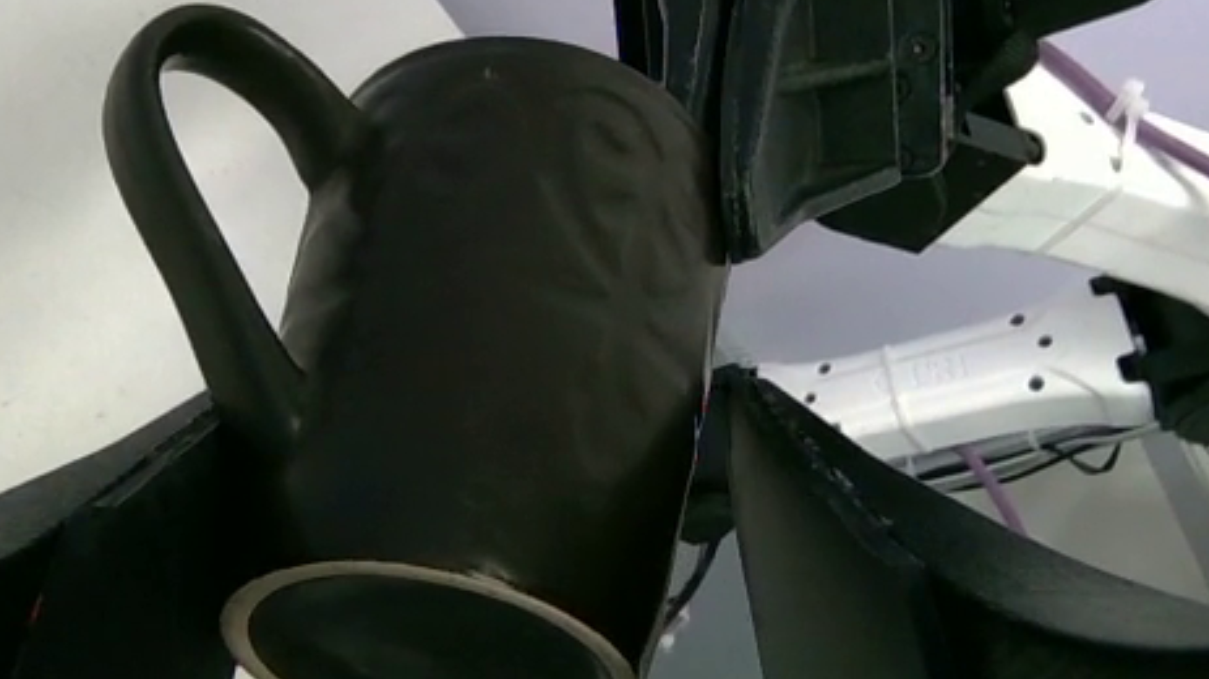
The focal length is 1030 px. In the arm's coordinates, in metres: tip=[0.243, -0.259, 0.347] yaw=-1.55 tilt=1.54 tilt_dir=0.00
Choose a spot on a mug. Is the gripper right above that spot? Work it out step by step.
Mug: at (500, 348)
Going straight down, the gripper lands at: (503, 394)
Gap right in the image ≈ -0.021 m
Gap up in the image ≈ -0.013 m (measured parallel to the ground, though from here the point appears above the landing spot)
Image right, in the arm's axes = (cos(yaw), sin(yaw)) = (cos(-1.55), sin(-1.55)) = (0.021, -1.000)
Image up, in the arm's axes = (-sin(yaw), cos(yaw)) = (1.000, 0.021)
Move = gap right · image right + gap up · image up = -0.021 · (0.021, -1.000) + (-0.013) · (1.000, 0.021) = (-0.013, 0.021) m
New position = tip + move = (0.243, -0.259) + (-0.013, 0.021) = (0.230, -0.238) m
Distance to move = √((-0.013)² + 0.021²) = 0.025 m
Lined up (within 0.02 m)? 0.025 ≥ 0.02, so no
